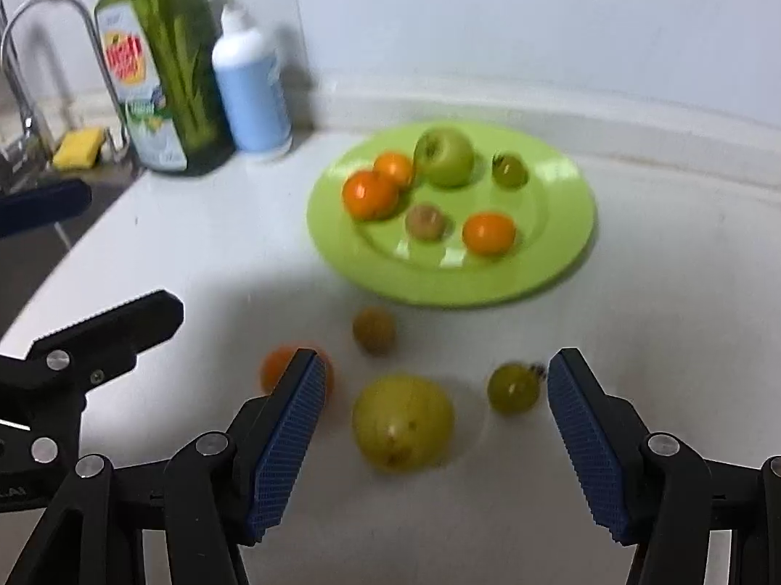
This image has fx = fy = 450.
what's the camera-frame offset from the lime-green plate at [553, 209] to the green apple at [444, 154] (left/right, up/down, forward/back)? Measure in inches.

left by 3.3 in, up by 1.7 in and forward by 0.3 in

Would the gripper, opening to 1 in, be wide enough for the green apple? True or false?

false

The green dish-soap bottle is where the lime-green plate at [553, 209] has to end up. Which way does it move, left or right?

left

